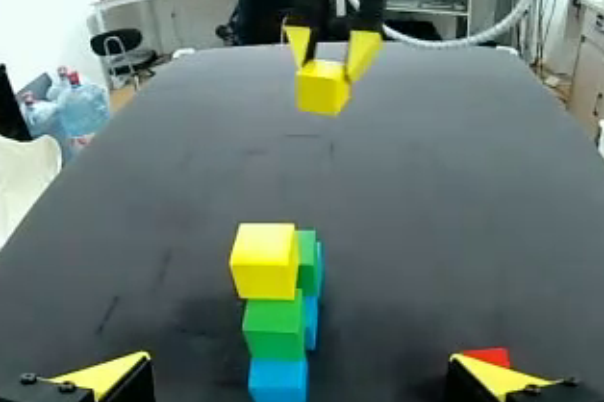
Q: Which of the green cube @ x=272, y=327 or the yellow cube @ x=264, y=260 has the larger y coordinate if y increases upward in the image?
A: the yellow cube
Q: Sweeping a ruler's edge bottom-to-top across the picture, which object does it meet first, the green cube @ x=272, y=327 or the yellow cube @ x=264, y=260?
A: the green cube
